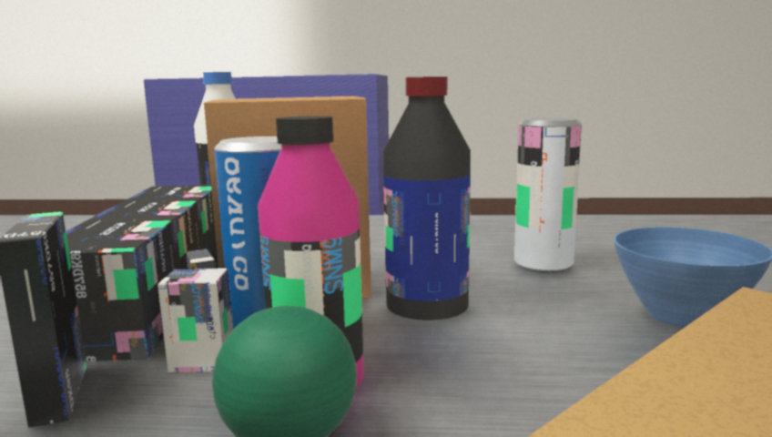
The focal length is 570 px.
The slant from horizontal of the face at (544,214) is 90 deg.
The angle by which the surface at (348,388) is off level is 89 deg.
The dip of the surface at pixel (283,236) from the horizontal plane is 90 deg.
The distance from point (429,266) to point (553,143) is 0.16 m.
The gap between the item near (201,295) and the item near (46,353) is 0.05 m.
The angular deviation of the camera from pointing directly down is 77 deg.
